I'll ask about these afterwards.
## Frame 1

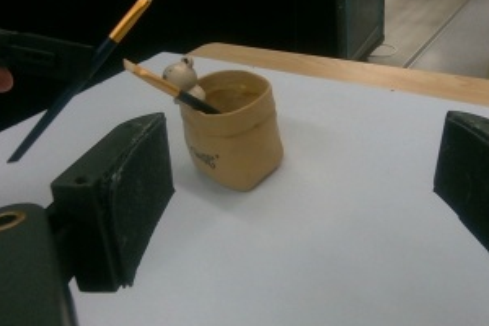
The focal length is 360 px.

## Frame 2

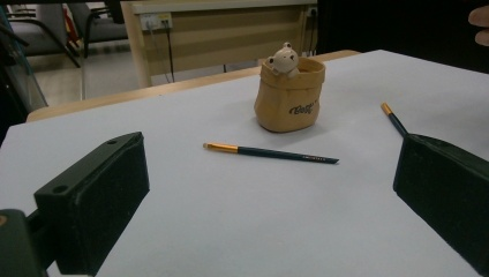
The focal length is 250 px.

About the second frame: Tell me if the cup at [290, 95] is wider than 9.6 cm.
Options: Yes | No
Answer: No
